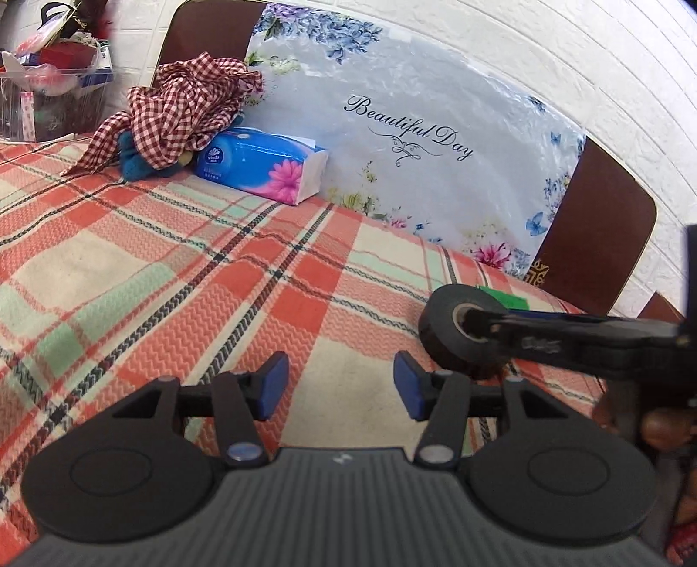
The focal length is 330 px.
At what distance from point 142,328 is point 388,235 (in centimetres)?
27.8

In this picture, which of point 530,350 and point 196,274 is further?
point 196,274

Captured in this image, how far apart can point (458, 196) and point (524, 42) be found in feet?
0.830

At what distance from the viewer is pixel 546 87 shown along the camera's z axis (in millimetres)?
319

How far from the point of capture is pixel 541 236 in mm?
395

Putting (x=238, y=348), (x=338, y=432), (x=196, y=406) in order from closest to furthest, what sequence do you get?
(x=196, y=406), (x=338, y=432), (x=238, y=348)

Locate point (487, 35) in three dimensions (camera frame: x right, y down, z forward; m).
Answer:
(0.195, -0.326, 0.304)

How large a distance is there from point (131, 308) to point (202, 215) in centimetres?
13.1

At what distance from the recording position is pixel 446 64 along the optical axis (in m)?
0.321

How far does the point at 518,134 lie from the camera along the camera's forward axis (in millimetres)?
343

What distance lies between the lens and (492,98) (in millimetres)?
329

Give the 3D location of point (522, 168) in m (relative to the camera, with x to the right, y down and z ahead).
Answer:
(0.240, -0.149, 0.360)

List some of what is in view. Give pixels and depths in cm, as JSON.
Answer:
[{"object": "floral headboard cover", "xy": [435, 144], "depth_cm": 36.8}, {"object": "blue tissue pack", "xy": [261, 163], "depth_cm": 32.1}, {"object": "checkered cloth", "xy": [174, 109], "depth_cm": 24.9}, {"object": "plaid blanket", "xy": [174, 261], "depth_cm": 19.5}]

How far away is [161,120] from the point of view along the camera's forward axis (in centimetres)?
24.6

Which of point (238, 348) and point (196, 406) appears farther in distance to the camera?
point (238, 348)

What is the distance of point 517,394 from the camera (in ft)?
0.259

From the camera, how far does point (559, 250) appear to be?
397mm

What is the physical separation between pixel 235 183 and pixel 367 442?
299mm
